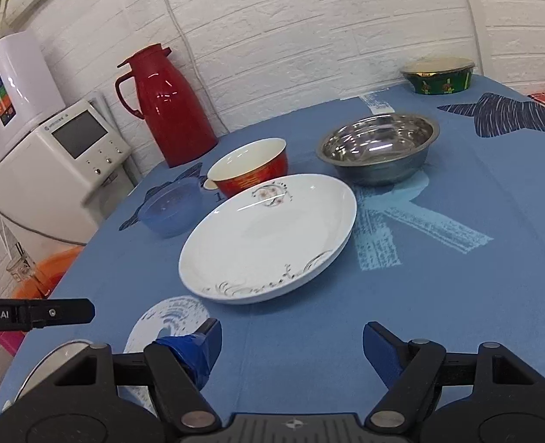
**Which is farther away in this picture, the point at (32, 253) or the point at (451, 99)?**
The point at (32, 253).

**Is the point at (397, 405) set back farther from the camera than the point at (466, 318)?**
No.

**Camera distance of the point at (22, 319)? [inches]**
5.9 in.

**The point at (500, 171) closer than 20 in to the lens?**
Yes.

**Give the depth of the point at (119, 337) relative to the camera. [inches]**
11.8 in.

